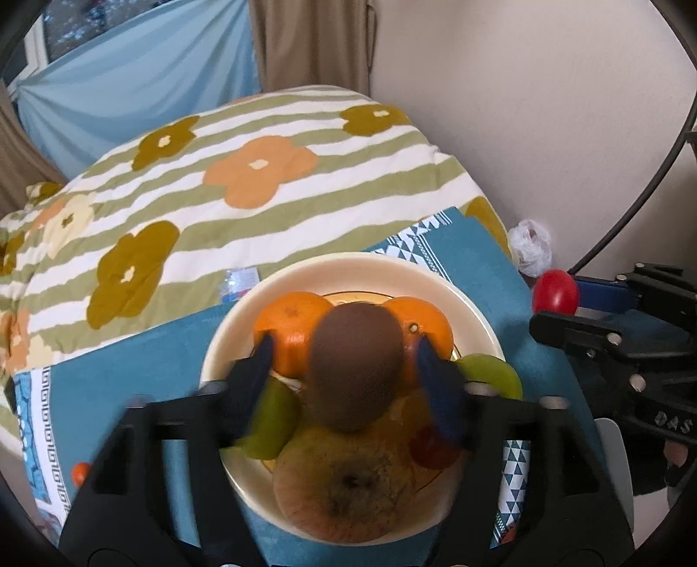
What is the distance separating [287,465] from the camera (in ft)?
0.310

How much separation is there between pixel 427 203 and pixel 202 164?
587mm

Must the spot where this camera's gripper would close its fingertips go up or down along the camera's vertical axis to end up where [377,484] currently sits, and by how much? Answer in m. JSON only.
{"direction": "down", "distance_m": 0.061}

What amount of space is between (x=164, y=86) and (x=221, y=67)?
0.286 meters

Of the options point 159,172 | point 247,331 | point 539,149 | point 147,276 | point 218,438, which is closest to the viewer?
point 218,438

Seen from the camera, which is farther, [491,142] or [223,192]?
[491,142]

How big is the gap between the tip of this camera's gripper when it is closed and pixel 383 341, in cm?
2.2

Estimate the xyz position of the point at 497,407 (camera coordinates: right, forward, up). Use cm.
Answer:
(4.6, 6.4, -4.2)

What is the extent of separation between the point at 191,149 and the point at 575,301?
0.898 m

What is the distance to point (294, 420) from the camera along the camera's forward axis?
0.123 m

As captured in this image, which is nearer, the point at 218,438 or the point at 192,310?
the point at 218,438

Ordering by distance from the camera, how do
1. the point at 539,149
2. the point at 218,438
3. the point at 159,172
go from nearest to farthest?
the point at 218,438 → the point at 539,149 → the point at 159,172

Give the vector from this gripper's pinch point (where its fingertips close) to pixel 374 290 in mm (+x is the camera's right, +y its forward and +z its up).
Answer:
(22, 75, 17)

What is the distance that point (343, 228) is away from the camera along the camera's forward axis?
499 millimetres

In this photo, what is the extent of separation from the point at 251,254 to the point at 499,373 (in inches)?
17.66

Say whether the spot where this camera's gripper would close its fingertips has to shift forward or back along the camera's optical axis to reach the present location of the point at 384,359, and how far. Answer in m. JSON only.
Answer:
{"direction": "back", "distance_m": 0.018}

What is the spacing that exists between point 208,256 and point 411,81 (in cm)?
93.5

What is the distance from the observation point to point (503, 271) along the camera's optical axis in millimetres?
224

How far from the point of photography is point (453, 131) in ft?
2.541

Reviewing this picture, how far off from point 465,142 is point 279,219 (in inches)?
25.57

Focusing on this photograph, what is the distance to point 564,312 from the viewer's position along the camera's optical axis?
0.101 meters

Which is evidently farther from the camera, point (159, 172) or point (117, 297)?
point (159, 172)

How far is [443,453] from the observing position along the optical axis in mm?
102

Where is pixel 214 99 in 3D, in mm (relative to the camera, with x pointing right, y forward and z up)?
(-644, 1002, 819)

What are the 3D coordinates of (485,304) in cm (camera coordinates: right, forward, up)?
(12.0, 20.8, -3.2)

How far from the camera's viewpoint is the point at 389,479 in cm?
9.2

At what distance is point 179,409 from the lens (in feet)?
0.204
